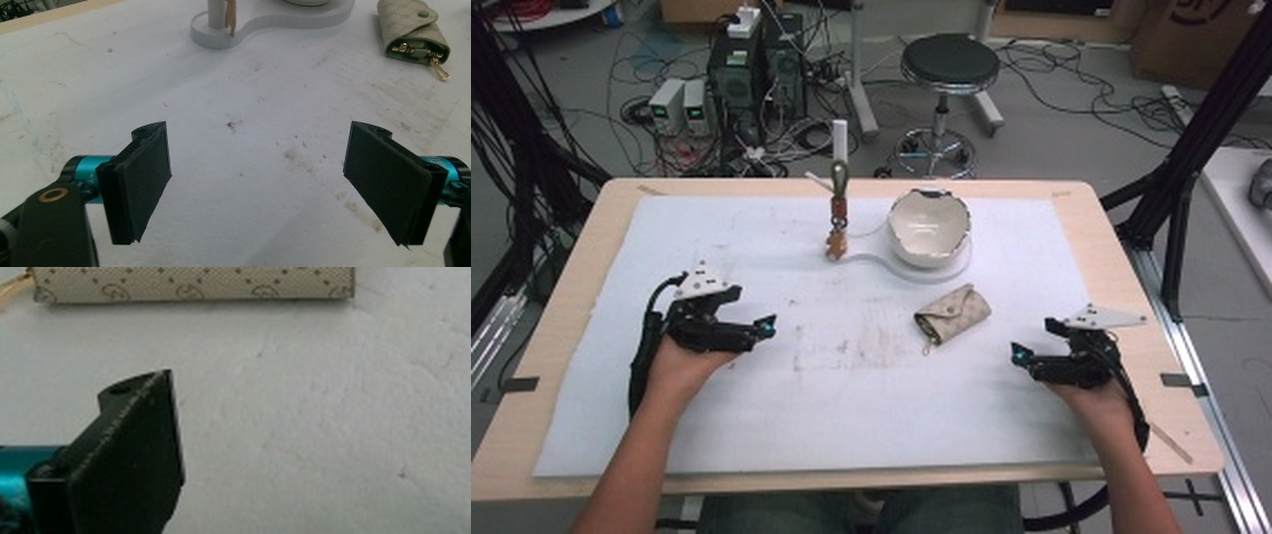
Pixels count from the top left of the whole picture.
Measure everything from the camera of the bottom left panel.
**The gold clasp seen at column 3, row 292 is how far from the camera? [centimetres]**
Maybe 19.1cm.

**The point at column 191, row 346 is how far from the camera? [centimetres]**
Maybe 16.8cm.

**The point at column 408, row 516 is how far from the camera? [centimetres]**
Maybe 12.0cm.

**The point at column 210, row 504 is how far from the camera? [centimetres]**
Maybe 13.2cm.

